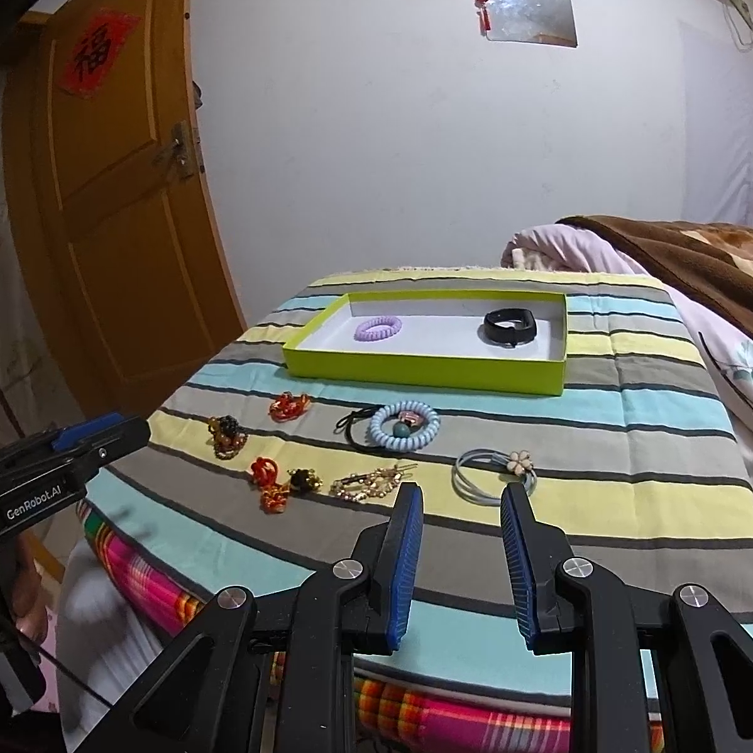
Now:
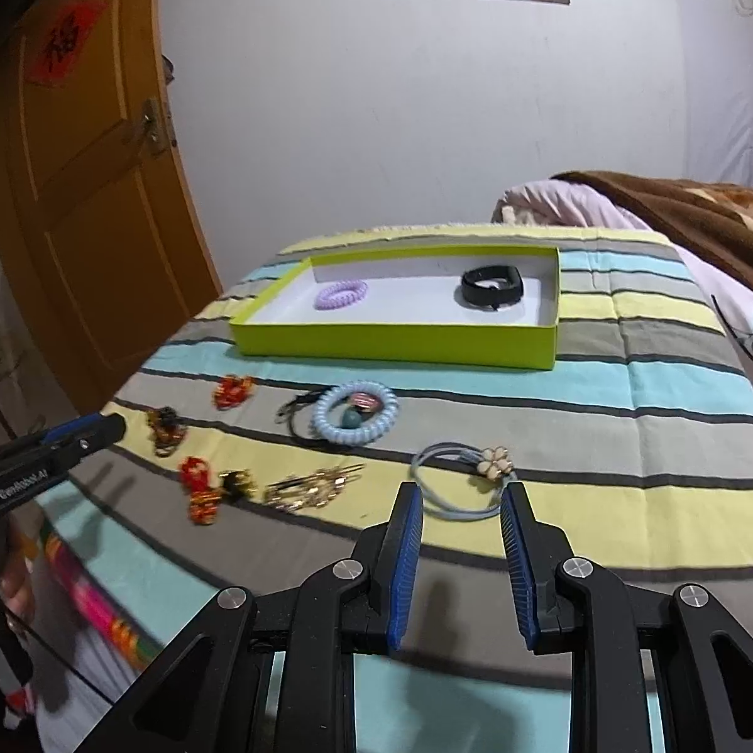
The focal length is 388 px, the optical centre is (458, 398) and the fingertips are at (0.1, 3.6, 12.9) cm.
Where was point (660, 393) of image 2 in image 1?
[647, 414]
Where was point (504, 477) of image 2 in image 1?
[526, 473]
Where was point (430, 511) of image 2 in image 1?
[471, 499]
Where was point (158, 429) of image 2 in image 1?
[219, 435]
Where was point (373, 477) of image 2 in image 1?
[424, 474]
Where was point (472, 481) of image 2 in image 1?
[502, 477]
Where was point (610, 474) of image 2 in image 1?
[607, 472]
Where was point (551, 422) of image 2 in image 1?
[561, 435]
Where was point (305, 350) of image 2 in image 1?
[350, 374]
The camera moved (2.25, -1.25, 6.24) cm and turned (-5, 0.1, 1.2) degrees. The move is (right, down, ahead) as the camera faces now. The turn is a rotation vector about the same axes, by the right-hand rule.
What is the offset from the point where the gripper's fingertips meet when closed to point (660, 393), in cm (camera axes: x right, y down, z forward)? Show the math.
Same point in image 1: (647, 414)
Lens distortion: too large to triangulate
Depth ≈ 22.3 cm
Right of the camera ≈ 12.8 cm
Down from the camera ≈ -0.3 cm
From the fingertips = (right, down, depth) − fingertips = (12.8, -0.3, 22.3) − (0.1, 3.6, 12.9) = (12.7, -3.9, 9.4) cm
Between the fingers? no
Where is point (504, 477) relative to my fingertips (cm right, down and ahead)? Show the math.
Same point in image 1: (526, 473)
Lens distortion: small
Corrected for the turn = (526, 473) rotated by (5, -0.1, -1.2) degrees = (526, 437)
Shift in y = 437 − 477 = -40 px
Pixels from centre = 437 − 398 = 39 px
Depth = (focal length × move down − pixels from centre × move ahead) / shift = (388 × (-1.25) − 39 × 6.24) / (-40) = (-485 − 243.36) / (-40) = -728.36 / (-40) = 18.2 cm
Right of the camera = (x − centre x) × depth / focal length = (504 − 458) × 18.2 / 388 = 2.2 cm
Down from the camera = (y − centre y) × depth / focal length = (477 − 398) × 18.2 / 388 = 3.7 cm
From the fingertips = (right, down, depth) − fingertips = (2.2, 3.7, 18.2) − (0.1, 3.6, 12.9) = (2.1, 0.1, 5.3) cm
Between the fingers? no
